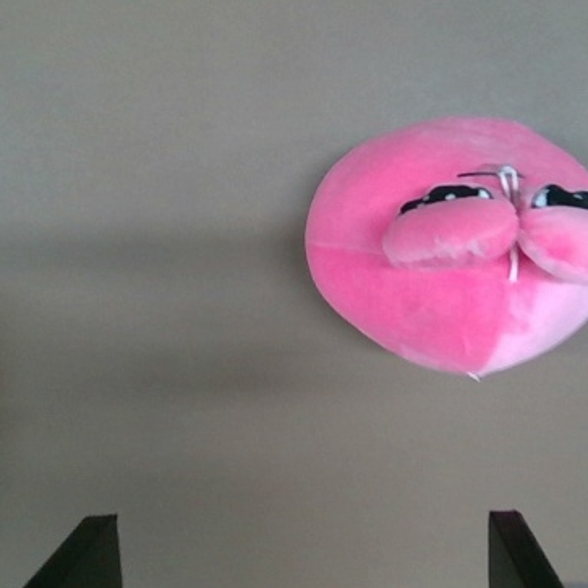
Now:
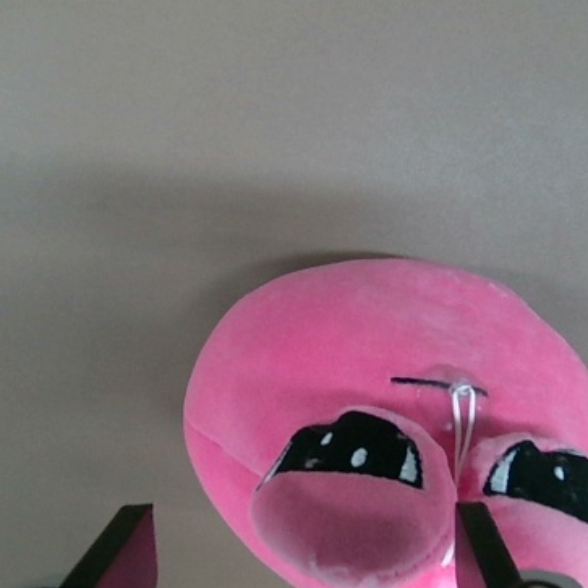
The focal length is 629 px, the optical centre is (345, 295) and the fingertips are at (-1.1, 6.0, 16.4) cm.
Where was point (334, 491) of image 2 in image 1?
[439, 209]
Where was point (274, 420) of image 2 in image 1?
[387, 211]
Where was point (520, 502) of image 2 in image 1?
[556, 207]
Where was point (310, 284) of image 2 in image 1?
[386, 136]
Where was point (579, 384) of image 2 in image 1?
out of view
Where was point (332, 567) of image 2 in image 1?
[449, 239]
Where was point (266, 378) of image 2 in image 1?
[370, 192]
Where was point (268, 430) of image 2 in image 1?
[383, 219]
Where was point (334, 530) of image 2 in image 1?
[445, 223]
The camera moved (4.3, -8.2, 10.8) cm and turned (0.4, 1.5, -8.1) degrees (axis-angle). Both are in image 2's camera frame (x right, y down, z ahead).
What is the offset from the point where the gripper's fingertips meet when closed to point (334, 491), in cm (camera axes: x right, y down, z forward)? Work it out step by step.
In image 1: (439, 209)
Lens distortion: small
Corrected for the turn = (439, 209) rotated by (-0.4, -1.5, 8.1) degrees = (433, 227)
Disparity in y = 227 − 491 = -264 px
Pixels from centre = 227 − 295 = -68 px
Depth = (focal length × move down − pixels from centre × move ahead) / disparity = (629 × (-8.2) − (-68) × 10.8) / (-264) = (-5157.8 − (-734.4)) / (-264) = -4423.4 / (-264) = 16.8 cm
Right of the camera = (x − centre x) × depth / focal length = (334 − 345) × 16.8 / 629 = -0.3 cm
Down from the camera = (y − centre y) × depth / focal length = (491 − 295) × 16.8 / 629 = 5.2 cm
From the fingertips = (right, down, depth) − fingertips = (-0.3, 5.2, 16.8) − (-1.1, 6.0, 16.4) = (0.8, -0.8, 0.4) cm
Between the fingers? yes
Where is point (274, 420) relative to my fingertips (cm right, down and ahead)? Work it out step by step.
In image 1: (387, 211)
Lens distortion: small
Corrected for the turn = (387, 211) rotated by (-0.4, -1.5, 8.1) degrees = (382, 221)
Disparity in y = 221 − 420 = -199 px
Pixels from centre = 221 − 295 = -74 px
Depth = (focal length × move down − pixels from centre × move ahead) / disparity = (629 × (-8.2) − (-74) × 10.8) / (-199) = (-5157.8 − (-799.2)) / (-199) = -4358.6 / (-199) = 21.9 cm
Right of the camera = (x − centre x) × depth / focal length = (274 − 345) × 21.9 / 629 = -2.5 cm
Down from the camera = (y − centre y) × depth / focal length = (420 − 295) × 21.9 / 629 = 4.4 cm
From the fingertips = (right, down, depth) − fingertips = (-2.5, 4.4, 21.9) − (-1.1, 6.0, 16.4) = (-1.4, -1.6, 5.5) cm
Between the fingers? no
